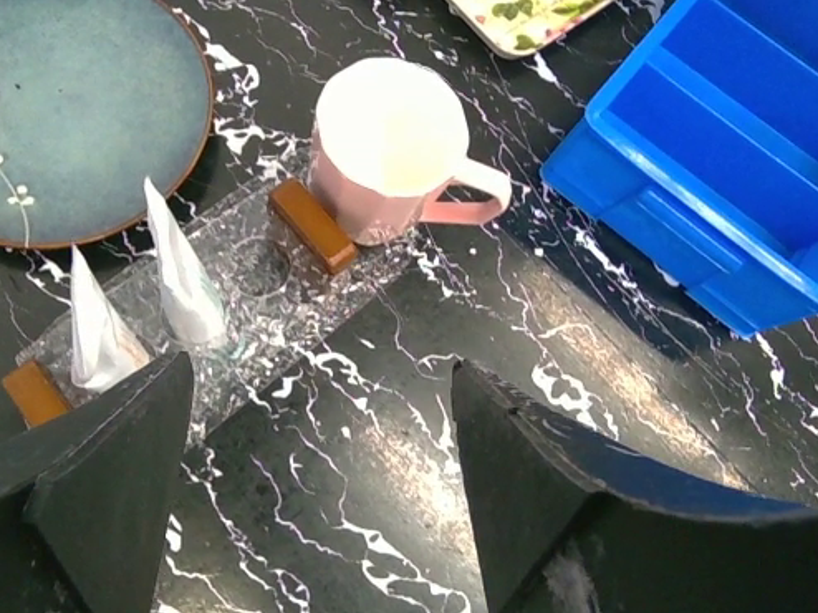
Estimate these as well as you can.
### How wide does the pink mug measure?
About 9.2cm

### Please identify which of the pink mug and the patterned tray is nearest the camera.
The pink mug

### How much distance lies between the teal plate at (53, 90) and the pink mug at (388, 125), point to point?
About 25.4cm

